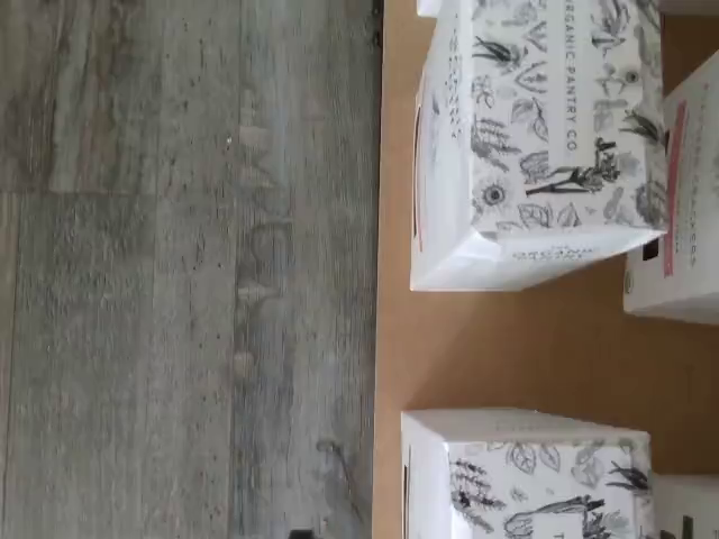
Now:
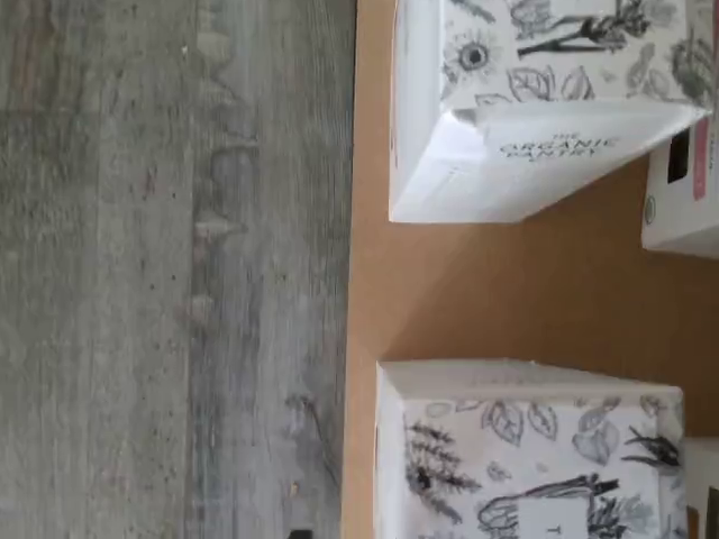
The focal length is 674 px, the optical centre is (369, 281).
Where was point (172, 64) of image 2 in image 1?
[219, 153]
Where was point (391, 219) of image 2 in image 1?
[412, 288]
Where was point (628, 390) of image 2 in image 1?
[609, 434]
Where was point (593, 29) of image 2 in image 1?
[579, 177]
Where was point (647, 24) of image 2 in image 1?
[618, 172]
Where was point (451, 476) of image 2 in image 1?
[484, 498]
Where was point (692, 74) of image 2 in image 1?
[651, 207]
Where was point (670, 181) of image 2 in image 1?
[645, 259]
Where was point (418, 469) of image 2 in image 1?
[460, 494]
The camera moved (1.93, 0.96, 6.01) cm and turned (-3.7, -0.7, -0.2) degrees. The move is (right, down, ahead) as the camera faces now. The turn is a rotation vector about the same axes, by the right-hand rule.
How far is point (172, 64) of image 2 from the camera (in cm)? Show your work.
Match in image 1: (219, 153)
Lens distortion: small
With the camera's turn undone = (219, 153) rotated by (3.7, 0.7, 0.2) degrees = (226, 107)
Disparity in x = 226 - 172 = 54 px
Pixels from centre = 226 - 369 = -143 px
Depth = (focal length · move right - pixels from centre · move ahead) / disparity = (674 · 1.93 - (-143) · 6.01) / 54 = (1300.82 - (-859.43)) / 54 = 2160.25 / 54 = 40.0 cm
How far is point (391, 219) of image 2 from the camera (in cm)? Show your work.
Match in image 1: (412, 288)
Lens distortion: small
With the camera's turn undone = (412, 288) rotated by (3.7, 0.7, 0.2) degrees = (420, 245)
Disparity in x = 420 - 391 = 29 px
Pixels from centre = 420 - 369 = 51 px
Depth = (focal length · move right - pixels from centre · move ahead) / disparity = (674 · 1.93 - 51 · 6.01) / 29 = (1300.82 - 306.51) / 29 = 994.31 / 29 = 34.3 cm
